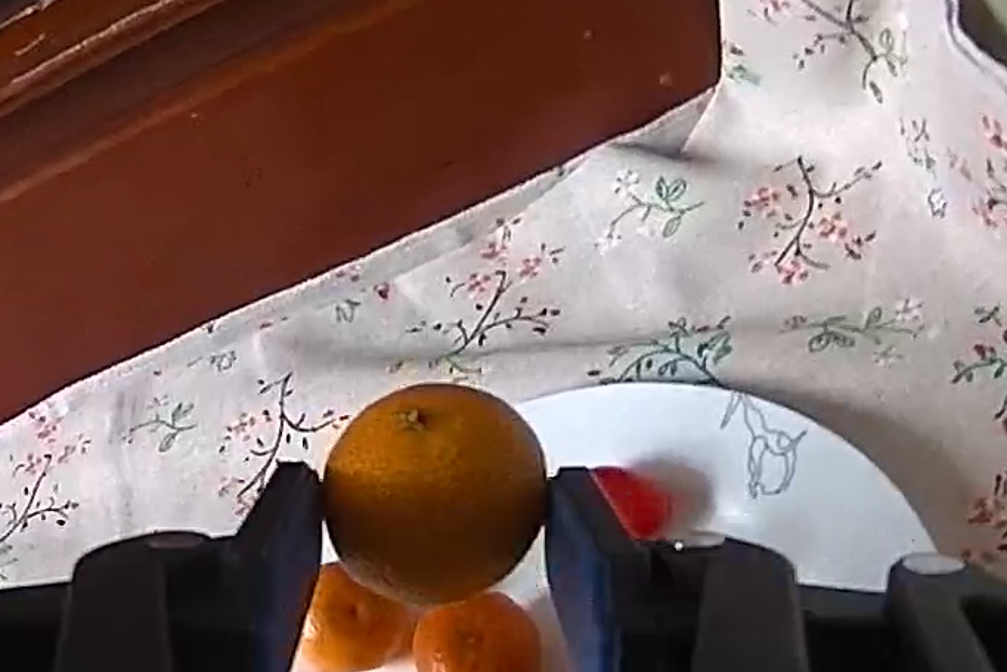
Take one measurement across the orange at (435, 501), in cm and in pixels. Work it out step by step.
Physical size: about 2.9 cm
Edges: (429, 386), (441, 603)
Size in the image = sqrt((441 - 429)^2 + (603 - 386)^2) = 217 px
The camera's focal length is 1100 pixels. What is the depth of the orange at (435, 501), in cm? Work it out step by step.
Distance from the camera = focal length * physical size / size in the image = 1100 * 2.9 / 217 = 14.7 cm
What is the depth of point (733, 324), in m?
0.339
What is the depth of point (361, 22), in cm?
37.3
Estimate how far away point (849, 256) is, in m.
0.337
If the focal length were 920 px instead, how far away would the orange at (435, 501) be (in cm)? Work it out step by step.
Distance from the camera = focal length * physical size / size in the image = 920 * 2.9 / 217 = 12.3 cm
